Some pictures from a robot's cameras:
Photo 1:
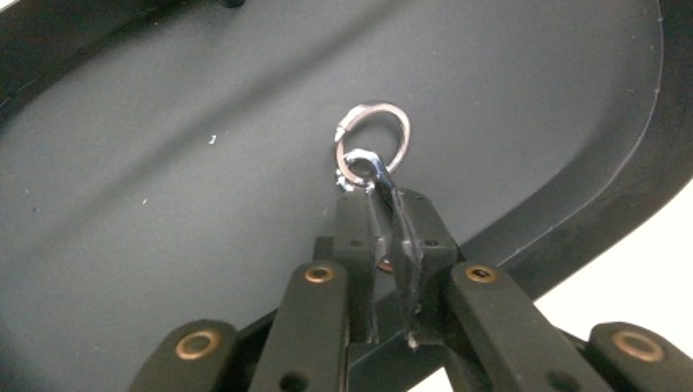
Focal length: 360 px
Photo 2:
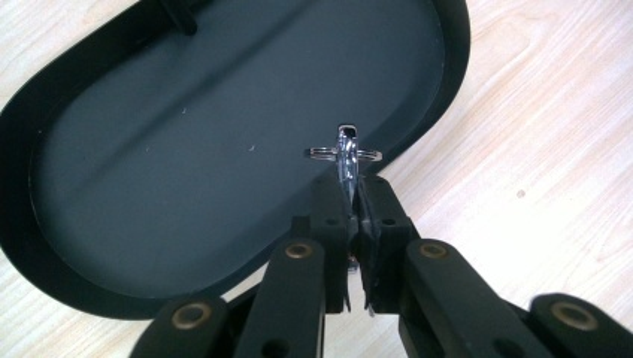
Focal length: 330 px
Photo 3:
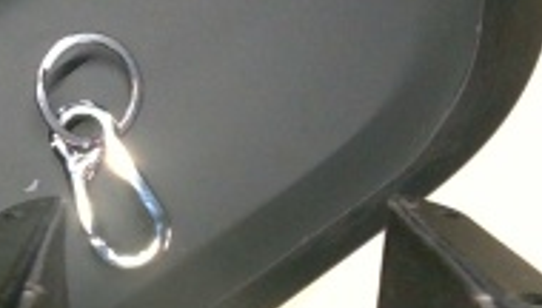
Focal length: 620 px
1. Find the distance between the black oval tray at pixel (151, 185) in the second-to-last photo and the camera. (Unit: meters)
0.203
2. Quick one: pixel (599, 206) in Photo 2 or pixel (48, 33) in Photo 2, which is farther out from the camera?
pixel (599, 206) in Photo 2
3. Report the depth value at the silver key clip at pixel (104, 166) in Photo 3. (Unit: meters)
0.168
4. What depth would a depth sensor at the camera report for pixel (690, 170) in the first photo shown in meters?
0.118
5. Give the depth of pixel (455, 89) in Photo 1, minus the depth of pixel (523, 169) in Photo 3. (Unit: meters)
-0.074
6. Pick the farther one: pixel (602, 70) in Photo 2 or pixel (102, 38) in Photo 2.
pixel (602, 70) in Photo 2
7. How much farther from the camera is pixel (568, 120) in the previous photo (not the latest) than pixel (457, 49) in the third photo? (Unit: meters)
0.037
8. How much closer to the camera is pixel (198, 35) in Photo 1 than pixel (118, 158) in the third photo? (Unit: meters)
0.042
